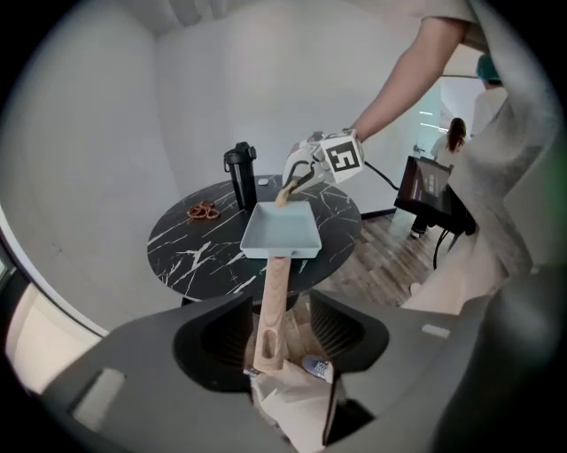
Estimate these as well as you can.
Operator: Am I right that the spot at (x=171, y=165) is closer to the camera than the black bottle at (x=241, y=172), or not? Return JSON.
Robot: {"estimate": false}
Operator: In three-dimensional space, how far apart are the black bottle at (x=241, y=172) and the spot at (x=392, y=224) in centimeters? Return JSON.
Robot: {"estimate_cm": 181.2}
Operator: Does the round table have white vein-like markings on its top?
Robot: Yes, its dark top has white veins.
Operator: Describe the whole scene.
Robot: A wide-angle view looks past a dark gripper towards a round table with a black marbled top, in a room with pale walls and a wood-look floor. A square pan with a long handle is in front, with a tall black bottle and a small reddish-brown item on the table. A person wearing a device with a black-and-white marker reaches in from the right, and other people are in the background.
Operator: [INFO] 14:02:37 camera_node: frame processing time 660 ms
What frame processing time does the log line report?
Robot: 660 ms
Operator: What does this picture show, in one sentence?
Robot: A gripper holds a light-coloured pan by its wooden-looking handle near a round black marbled table, while a person reaches in from the right.
